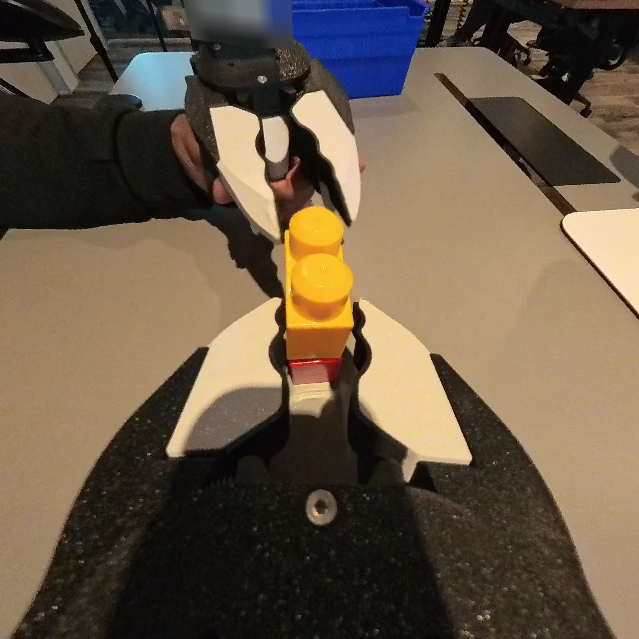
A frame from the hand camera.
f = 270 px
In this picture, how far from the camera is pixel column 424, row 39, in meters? About 3.249 meters.
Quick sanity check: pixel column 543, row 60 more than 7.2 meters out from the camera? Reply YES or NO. NO.
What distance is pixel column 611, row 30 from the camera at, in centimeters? About 154.9 centimeters.
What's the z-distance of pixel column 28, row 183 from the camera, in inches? About 9.3 inches.
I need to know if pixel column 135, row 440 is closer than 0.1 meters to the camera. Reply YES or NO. YES.
